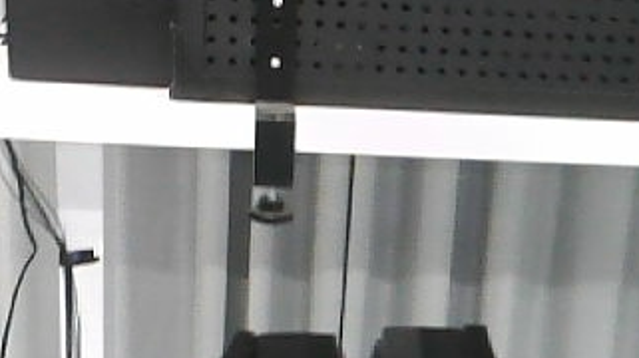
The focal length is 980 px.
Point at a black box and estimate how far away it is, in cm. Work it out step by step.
Location: (76, 30)
Endpoints: (7, 16), (174, 24)
Apparent span = sqrt((174 - 7)**2 + (24 - 16)**2) = 167 px
Real span ~ 12.3 cm
Distance = focal length * real span / apparent span = 980 * 12.3 / 167 = 72.2 cm
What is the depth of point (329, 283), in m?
1.516
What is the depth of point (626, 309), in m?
1.609
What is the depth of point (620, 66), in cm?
74.8
